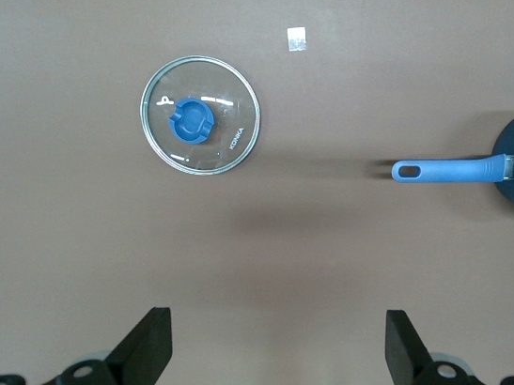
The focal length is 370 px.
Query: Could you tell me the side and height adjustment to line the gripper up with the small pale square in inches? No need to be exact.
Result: right 0; up 9
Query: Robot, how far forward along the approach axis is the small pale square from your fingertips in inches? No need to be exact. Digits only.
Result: 14
